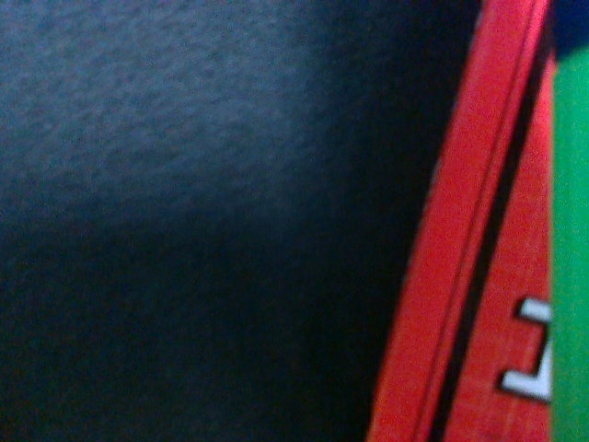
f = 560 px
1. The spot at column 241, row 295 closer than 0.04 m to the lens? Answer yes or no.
no
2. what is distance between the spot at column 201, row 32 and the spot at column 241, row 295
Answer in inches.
approx. 1.5 in
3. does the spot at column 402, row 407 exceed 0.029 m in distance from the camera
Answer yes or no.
yes
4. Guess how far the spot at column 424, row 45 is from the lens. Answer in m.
approx. 0.079 m
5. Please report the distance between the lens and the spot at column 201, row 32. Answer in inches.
approx. 3.1 in
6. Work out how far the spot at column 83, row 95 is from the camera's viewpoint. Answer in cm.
approx. 7.9 cm
